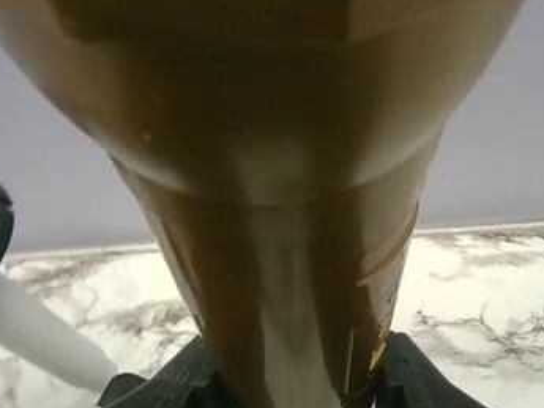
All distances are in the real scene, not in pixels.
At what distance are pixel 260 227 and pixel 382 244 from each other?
0.02 metres

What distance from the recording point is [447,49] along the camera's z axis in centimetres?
5.2

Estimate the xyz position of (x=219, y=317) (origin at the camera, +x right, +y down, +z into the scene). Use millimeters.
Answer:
(-7, 16, 89)

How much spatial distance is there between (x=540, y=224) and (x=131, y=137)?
543 mm

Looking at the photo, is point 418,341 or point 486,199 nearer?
point 418,341

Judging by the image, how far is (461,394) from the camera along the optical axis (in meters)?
0.10

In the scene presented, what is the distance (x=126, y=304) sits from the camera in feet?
2.06

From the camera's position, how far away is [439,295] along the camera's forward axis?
20.70 inches

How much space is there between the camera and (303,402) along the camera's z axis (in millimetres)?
109

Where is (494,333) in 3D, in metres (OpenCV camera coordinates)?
(0.183, 0.106, 0.488)

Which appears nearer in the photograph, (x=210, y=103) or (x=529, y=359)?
(x=210, y=103)

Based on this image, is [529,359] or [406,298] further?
[406,298]

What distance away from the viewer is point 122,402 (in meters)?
0.10

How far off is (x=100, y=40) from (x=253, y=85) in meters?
0.01

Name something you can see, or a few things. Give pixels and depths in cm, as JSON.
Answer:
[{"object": "gold microphone", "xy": [281, 199], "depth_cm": 6.3}]

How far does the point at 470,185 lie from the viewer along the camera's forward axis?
52.8 cm

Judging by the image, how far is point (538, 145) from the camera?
0.48m

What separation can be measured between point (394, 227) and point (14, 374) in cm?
63.0
